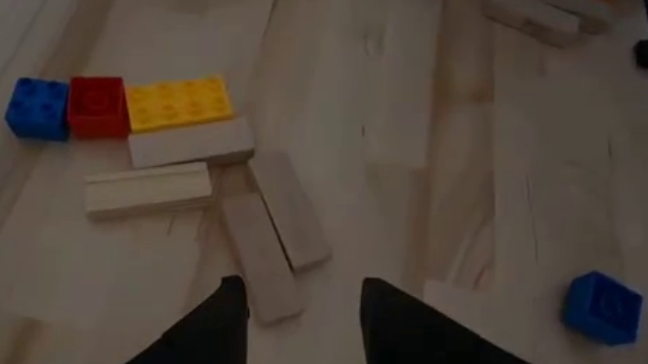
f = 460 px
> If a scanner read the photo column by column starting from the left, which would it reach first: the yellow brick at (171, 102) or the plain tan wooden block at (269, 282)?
the yellow brick
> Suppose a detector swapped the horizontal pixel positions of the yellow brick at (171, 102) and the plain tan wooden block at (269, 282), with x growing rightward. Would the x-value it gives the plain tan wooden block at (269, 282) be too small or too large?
too small
